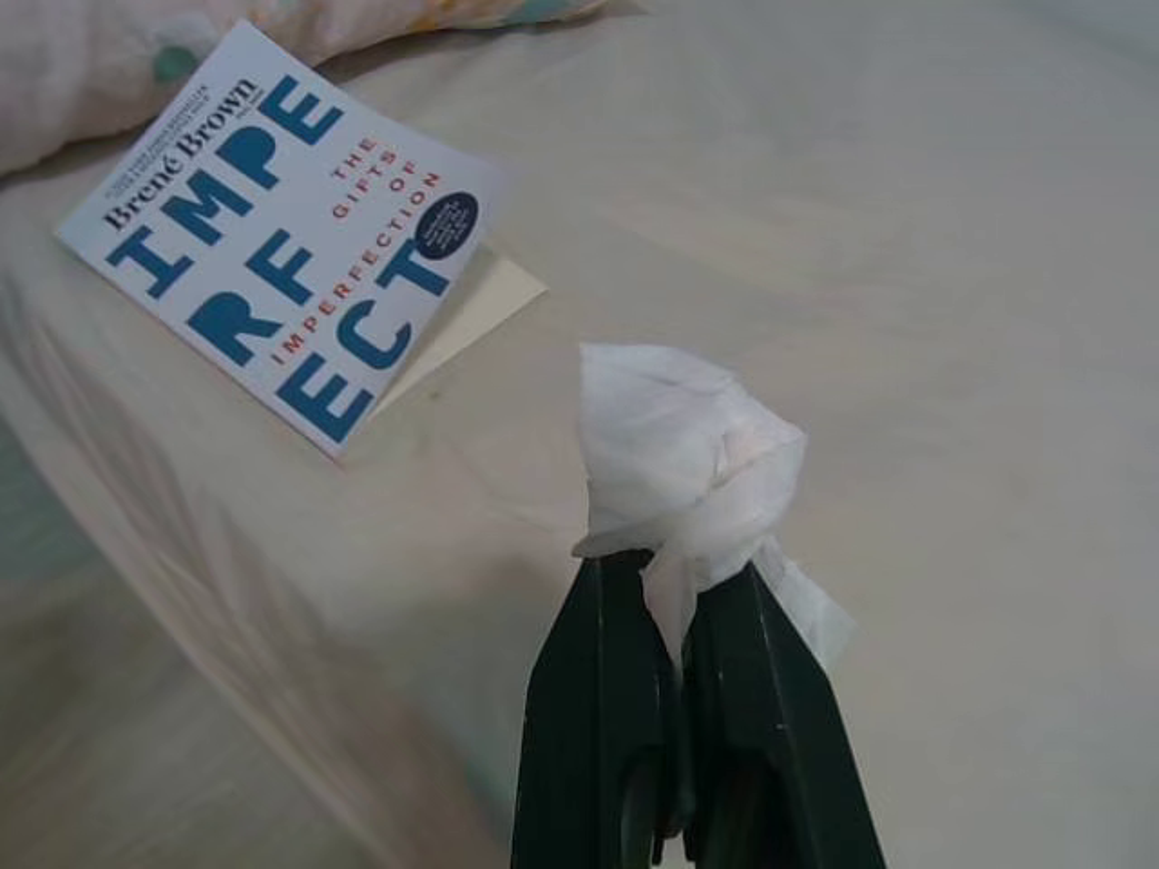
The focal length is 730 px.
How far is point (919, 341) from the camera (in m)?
0.394
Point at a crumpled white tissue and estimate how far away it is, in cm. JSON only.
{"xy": [699, 464], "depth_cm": 8.1}
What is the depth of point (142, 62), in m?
0.357
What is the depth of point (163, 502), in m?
0.299
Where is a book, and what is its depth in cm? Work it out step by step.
Position in the image: (281, 227)
Endpoints: (196, 347), (379, 115)
Span in pixels = √((379 − 196)² + (347 − 115)²) = 295 px
True span ≈ 13.8 cm
Distance = focal length × true span ÷ span in pixels = 730 × 13.8 ÷ 295 = 34.1 cm
